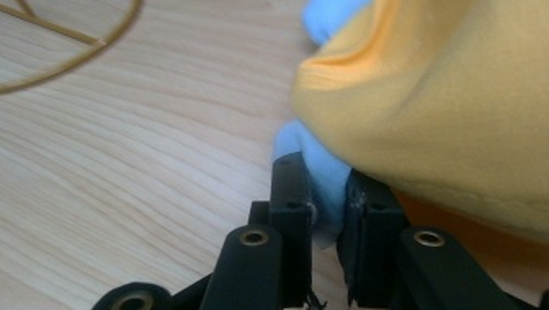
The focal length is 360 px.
[request] Give me the range from the camera to pixel <473, 152>.
[reply] 7.1 centimeters
[request] Range to pixel <249, 155>?
[reply] 17.2 centimeters
[request] Which is nearer to us in this shot, pixel <118, 152> or pixel <267, 35>?
[reply] Pixel <118, 152>
[request] I need to know which is nearer the camera, pixel <190, 20> or pixel <513, 170>.
[reply] Pixel <513, 170>
[request] How far is pixel <118, 152> located from the yellow cloth at <495, 95>?
[reply] 16.9 centimeters
[request] Find the distance between pixel <105, 256> and the camera.
[reply] 14.8 centimeters
[request] Estimate how far pixel <190, 20> lies from pixel <249, 155> in the physical scene.
[reply] 13.2 centimeters
[request] Tell me how far into the scene the yellow cloth at <495, 95> sits, measured from the camera.
[reply] 6.5 centimeters
